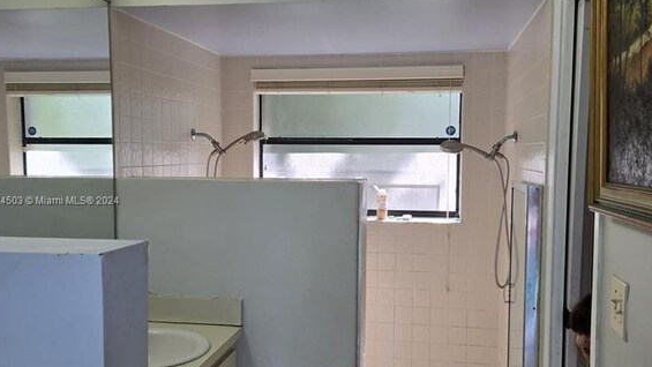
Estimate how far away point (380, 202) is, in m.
3.385
